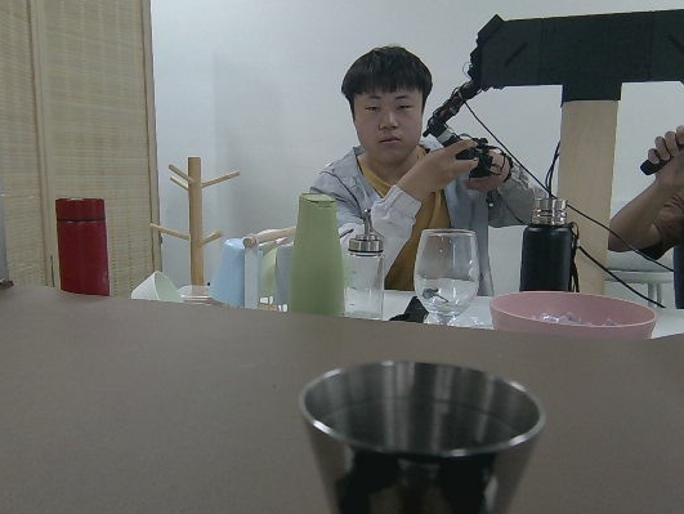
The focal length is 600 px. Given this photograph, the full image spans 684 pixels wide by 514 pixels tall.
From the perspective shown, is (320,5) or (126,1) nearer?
(126,1)

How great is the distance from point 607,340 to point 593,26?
0.74 meters

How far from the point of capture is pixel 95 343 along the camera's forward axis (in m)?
0.56

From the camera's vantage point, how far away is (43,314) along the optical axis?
66.4cm

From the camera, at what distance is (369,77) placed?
1.30m

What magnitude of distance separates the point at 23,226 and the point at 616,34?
1431mm

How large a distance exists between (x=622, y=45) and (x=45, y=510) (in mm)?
1139

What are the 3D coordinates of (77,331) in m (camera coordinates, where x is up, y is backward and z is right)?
(-0.076, -0.601, -0.267)

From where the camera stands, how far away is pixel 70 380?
45.7 centimetres

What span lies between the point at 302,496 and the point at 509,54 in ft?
3.42

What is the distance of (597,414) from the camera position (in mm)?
405

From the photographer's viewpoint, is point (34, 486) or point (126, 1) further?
point (126, 1)

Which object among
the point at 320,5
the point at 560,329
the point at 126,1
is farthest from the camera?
the point at 320,5

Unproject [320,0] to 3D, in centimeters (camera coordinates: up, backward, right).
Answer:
(107.4, -253.9, -9.2)

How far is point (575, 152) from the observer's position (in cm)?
112.6

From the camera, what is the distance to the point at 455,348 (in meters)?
0.55

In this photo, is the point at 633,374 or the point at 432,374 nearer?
the point at 432,374

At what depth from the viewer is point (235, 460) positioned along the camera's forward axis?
0.33 meters

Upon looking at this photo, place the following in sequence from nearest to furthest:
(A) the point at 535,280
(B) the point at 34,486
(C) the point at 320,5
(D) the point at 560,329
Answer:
1. (B) the point at 34,486
2. (D) the point at 560,329
3. (A) the point at 535,280
4. (C) the point at 320,5

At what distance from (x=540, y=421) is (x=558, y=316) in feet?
2.54

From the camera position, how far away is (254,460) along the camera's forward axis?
0.33 meters

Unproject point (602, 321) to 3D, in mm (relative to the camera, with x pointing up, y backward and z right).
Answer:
(-86, -804, 348)

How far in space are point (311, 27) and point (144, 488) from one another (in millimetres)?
2510
